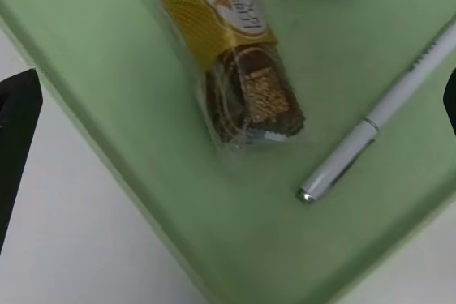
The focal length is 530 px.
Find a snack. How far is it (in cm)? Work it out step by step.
Position in the image: (254, 114)
Opposite edges: (185, 43), (260, 9)
Apparent size = √((260 - 185)² + (43 - 9)²) = 82 px
Actual size ≈ 3.7 cm
Depth = focal length · actual size / apparent size = 530 · 3.7 / 82 = 23.9 cm
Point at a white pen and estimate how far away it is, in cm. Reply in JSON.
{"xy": [359, 139], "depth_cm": 24.1}
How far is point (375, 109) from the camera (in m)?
0.244
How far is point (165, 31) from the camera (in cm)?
26.4
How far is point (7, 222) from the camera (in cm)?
9.9
